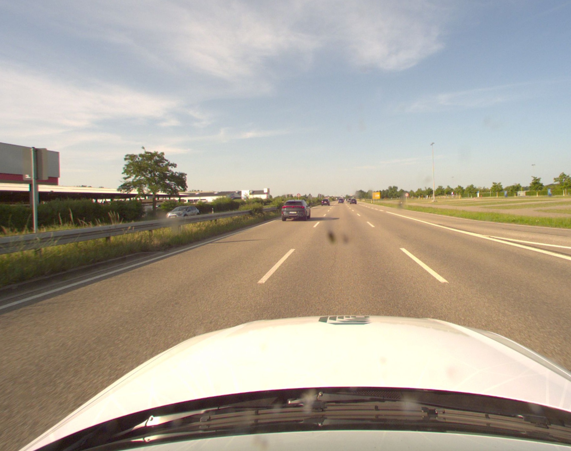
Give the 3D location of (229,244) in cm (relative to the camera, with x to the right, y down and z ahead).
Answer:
(-187, 63, 1156)

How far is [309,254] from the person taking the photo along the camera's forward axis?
8.93m

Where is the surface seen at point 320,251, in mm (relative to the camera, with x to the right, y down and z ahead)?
(1118, 758, 9348)

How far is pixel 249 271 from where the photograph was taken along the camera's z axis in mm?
7031

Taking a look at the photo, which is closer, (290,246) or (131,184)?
(290,246)

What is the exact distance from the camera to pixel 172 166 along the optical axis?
54.9 metres

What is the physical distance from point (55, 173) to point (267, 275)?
5073cm

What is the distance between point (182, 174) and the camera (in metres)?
55.4

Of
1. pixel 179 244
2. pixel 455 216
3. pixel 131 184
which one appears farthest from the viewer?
pixel 131 184

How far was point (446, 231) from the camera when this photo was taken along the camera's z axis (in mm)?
13552

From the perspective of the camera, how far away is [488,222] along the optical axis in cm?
1757

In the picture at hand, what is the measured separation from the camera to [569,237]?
1004 centimetres

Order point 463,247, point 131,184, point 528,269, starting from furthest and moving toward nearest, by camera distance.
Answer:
point 131,184 > point 463,247 > point 528,269

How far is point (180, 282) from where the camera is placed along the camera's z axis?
639 centimetres

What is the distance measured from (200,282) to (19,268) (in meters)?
3.09

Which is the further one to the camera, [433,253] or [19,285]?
[433,253]

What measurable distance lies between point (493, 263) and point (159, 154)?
54.7 metres

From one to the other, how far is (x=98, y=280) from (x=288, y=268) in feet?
12.2

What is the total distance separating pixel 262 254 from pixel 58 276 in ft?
14.1

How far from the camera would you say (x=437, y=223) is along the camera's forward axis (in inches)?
699

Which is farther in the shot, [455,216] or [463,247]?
[455,216]

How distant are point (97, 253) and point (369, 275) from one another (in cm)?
639

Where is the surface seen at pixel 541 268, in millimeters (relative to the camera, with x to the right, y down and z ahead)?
(5385, 932, 5791)
